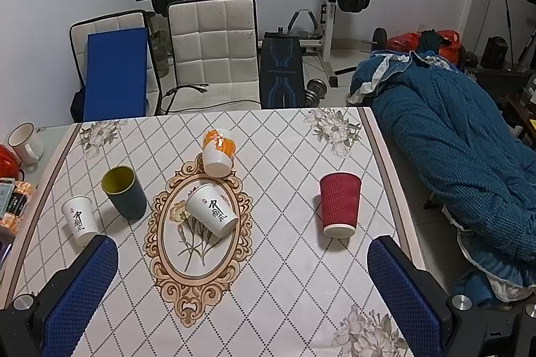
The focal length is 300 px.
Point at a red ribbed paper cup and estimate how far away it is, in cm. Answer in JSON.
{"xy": [340, 204], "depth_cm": 52.5}
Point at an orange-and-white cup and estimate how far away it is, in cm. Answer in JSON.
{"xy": [218, 152], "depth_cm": 62.6}
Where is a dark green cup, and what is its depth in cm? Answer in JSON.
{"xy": [124, 192], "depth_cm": 52.1}
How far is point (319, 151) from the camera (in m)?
0.696
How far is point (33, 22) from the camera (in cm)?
91.0
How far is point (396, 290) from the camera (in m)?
0.083
